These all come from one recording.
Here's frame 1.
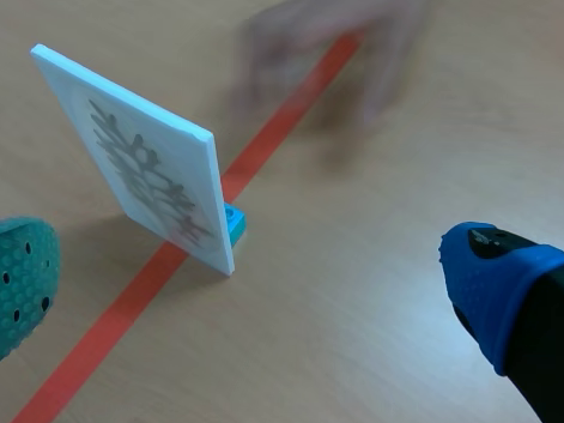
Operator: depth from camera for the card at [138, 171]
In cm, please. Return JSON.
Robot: {"answer_cm": 25.0}
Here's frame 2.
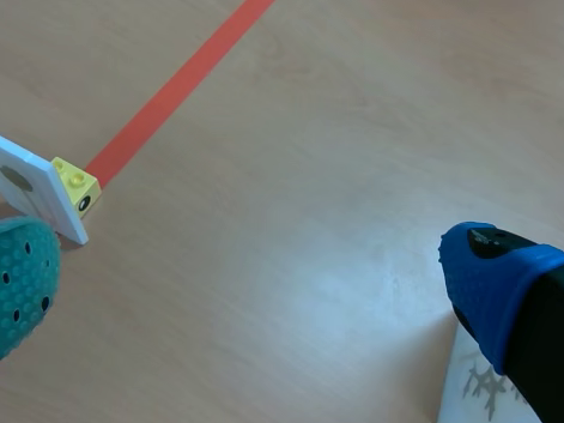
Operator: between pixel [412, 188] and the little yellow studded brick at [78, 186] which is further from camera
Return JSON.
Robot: {"answer": "pixel [412, 188]"}
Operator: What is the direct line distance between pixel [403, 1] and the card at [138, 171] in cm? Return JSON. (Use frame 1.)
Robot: {"answer_cm": 19.9}
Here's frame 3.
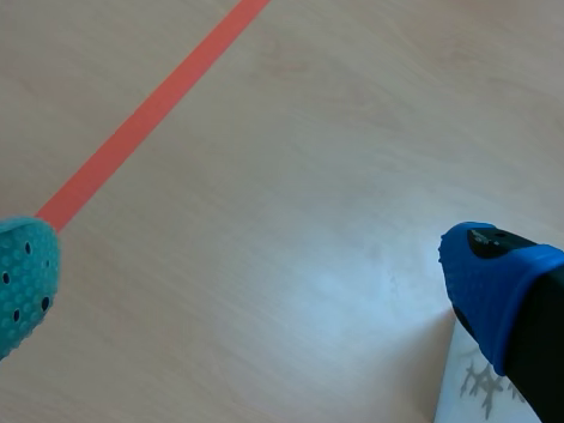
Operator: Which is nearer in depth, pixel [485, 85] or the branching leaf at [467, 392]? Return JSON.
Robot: {"answer": "branching leaf at [467, 392]"}
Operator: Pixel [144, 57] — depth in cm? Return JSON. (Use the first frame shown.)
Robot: {"answer_cm": 41.4}
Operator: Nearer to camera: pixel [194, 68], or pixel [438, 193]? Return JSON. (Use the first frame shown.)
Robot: {"answer": "pixel [438, 193]"}
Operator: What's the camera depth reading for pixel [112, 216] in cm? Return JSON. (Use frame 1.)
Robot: {"answer_cm": 34.4}
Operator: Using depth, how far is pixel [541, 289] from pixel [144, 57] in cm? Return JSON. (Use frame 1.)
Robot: {"answer_cm": 40.1}
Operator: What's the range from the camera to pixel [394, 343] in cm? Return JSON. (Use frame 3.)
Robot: {"answer_cm": 31.9}
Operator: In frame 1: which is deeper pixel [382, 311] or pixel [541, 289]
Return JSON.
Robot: {"answer": "pixel [382, 311]"}
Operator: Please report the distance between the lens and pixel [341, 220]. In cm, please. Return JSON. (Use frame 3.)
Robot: {"answer_cm": 35.1}
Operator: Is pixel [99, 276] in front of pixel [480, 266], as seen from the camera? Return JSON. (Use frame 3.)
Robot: {"answer": false}
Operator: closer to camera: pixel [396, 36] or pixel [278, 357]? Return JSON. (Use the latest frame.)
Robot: {"answer": "pixel [278, 357]"}
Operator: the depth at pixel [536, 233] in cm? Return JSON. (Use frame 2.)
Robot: {"answer_cm": 37.9}
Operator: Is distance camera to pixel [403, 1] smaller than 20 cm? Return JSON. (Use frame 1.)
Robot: {"answer": false}
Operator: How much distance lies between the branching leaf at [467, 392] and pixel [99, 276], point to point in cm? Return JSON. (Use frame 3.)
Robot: {"answer_cm": 23.8}
